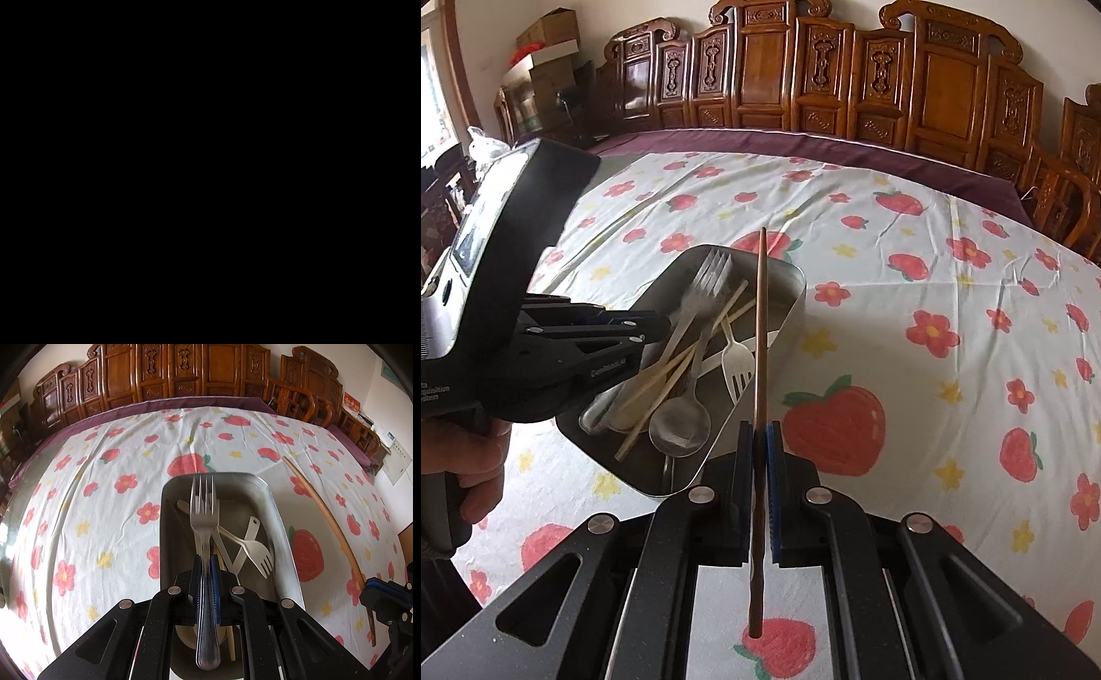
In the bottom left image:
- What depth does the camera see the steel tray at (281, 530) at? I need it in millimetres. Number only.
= 148
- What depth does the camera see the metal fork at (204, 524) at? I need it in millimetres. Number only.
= 145
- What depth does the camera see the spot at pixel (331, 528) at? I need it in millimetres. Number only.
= 212
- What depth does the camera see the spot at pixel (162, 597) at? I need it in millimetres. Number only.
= 72
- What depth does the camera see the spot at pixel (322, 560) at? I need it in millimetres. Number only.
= 184
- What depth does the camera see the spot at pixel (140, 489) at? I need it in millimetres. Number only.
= 235
